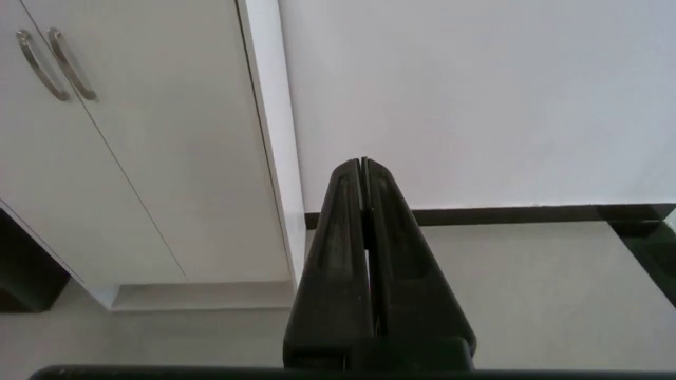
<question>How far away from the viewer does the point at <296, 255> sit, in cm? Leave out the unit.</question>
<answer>102.1</answer>
